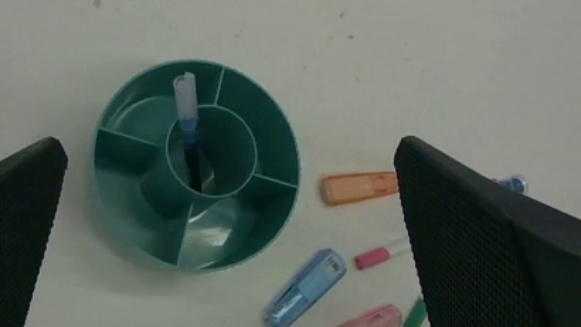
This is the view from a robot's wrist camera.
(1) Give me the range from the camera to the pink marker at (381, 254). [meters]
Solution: 0.498 meters.
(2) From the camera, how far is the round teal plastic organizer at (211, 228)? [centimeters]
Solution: 44.2 centimeters.
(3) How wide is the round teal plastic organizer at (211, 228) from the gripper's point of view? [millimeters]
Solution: 148 millimeters.
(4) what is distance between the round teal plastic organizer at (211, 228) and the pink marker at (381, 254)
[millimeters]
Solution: 164 millimeters.
